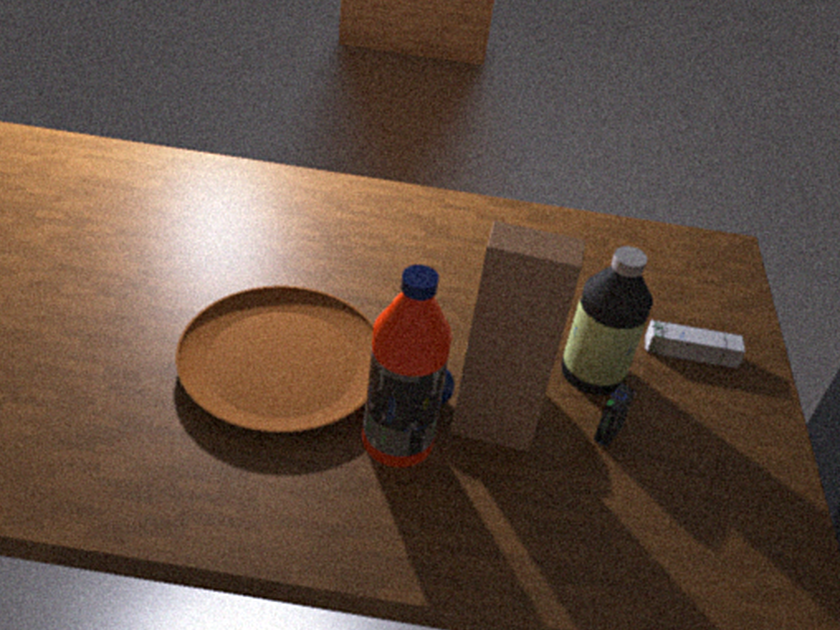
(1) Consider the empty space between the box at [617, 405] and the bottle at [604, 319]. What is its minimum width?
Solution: 3.1 centimeters
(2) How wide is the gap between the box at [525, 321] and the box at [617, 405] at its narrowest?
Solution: 5.9 centimeters
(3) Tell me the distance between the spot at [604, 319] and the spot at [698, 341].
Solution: 16.0 centimeters
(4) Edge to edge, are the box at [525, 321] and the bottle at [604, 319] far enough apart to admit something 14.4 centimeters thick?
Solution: no
